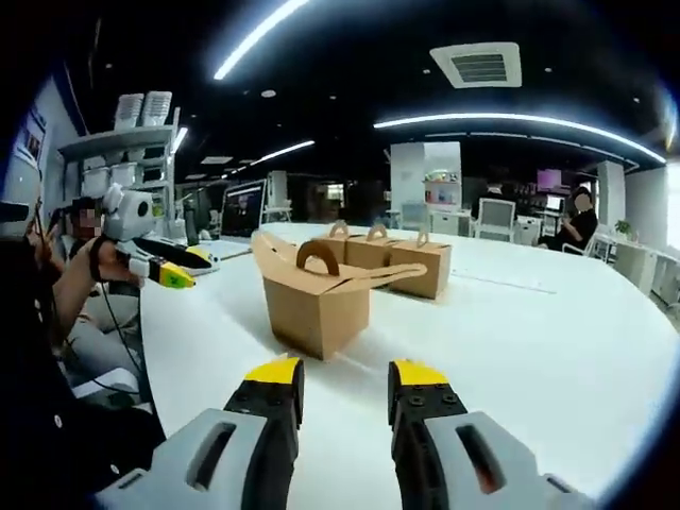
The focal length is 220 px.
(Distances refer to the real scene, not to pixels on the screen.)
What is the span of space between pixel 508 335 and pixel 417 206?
323.0cm

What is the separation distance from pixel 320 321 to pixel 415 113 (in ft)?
13.172

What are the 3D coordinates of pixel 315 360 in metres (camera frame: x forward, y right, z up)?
(0.230, -0.034, -0.117)

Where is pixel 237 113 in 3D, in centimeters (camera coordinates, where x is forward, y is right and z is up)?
(286.8, -181.3, 239.6)

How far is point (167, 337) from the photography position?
23.6cm

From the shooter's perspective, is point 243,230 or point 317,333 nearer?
point 317,333

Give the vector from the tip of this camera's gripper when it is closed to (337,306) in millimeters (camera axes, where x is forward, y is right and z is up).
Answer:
(97, -20, 4)

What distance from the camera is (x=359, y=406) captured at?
16.5cm

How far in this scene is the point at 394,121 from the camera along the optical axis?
3.503m

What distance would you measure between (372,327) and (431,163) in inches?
166.94

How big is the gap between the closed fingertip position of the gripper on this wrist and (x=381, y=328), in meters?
0.174

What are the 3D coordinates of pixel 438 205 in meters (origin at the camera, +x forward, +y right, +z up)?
(3.734, 1.669, 0.912)

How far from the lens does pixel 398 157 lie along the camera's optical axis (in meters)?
5.112

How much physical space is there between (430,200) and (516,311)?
12.795 ft

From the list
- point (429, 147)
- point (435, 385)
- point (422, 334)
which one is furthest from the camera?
point (429, 147)

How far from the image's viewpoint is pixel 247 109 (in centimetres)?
283.2

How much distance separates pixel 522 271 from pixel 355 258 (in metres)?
0.465

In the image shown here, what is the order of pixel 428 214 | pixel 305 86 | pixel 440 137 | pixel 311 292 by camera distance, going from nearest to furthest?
pixel 311 292
pixel 305 86
pixel 428 214
pixel 440 137

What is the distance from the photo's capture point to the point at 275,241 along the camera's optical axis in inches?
12.51

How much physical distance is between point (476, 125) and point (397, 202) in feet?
8.975

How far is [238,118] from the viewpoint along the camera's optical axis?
3.085 m

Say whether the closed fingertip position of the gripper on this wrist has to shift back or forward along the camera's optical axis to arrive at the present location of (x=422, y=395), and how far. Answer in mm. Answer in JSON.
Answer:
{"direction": "back", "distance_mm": 57}

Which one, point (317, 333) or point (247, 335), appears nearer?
point (317, 333)

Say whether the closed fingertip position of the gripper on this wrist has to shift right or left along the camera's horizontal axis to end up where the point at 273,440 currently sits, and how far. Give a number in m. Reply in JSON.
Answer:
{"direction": "left", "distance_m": 0.033}

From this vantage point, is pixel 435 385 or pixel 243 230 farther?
pixel 243 230

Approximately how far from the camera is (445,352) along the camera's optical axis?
229 mm

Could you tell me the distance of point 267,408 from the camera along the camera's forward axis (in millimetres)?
62
